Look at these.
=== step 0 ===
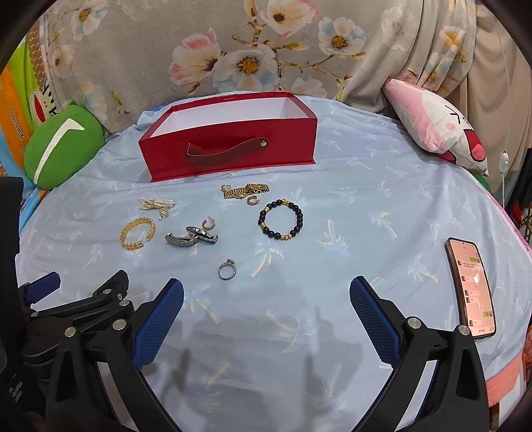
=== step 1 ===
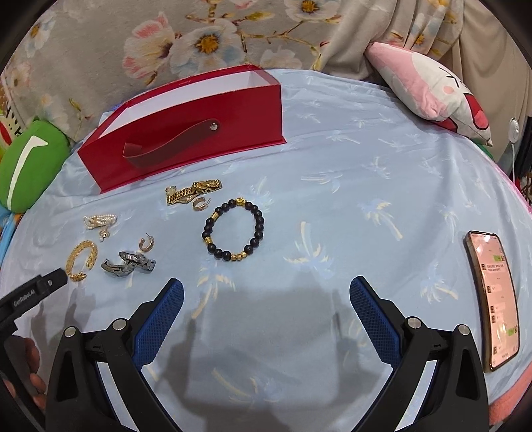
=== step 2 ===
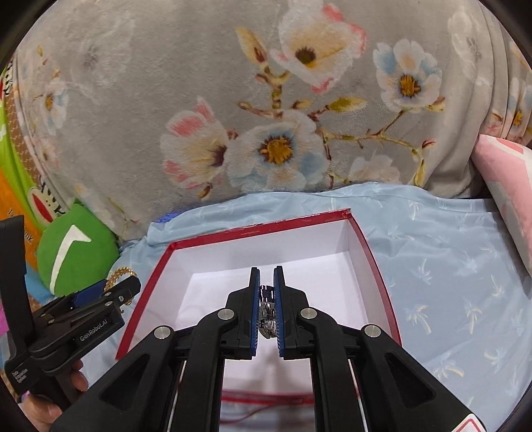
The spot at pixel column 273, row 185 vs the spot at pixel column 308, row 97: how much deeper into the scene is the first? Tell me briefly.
The spot at pixel column 273, row 185 sits 5.7 in further back.

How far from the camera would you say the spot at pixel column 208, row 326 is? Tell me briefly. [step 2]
The camera is 2.7 in from the spot at pixel column 208, row 326.

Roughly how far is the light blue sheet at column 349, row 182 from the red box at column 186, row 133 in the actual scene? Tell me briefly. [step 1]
~8.3 in

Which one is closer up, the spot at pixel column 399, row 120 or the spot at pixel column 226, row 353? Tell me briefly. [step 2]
The spot at pixel column 226, row 353.

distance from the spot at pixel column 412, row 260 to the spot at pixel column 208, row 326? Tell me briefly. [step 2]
Looks like 13.6 in.

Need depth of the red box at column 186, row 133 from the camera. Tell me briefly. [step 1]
It's 9.2 in away.

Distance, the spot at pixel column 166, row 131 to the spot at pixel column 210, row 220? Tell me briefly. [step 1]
I get 5.9 in.

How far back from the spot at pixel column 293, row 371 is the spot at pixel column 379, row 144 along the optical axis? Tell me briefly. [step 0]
12.4 in behind.

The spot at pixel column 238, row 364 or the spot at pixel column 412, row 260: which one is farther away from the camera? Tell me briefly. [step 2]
It would be the spot at pixel column 412, row 260.

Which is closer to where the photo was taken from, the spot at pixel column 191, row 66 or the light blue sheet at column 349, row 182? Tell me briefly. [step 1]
The light blue sheet at column 349, row 182.

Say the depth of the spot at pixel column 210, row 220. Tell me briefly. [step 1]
It's 7.8 in away.

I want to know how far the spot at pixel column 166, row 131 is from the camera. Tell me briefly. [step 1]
9.3 in.

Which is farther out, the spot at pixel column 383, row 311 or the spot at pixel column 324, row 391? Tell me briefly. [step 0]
I'd go with the spot at pixel column 324, row 391.

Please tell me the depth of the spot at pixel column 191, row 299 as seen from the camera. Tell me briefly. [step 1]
Around 6.0 in.

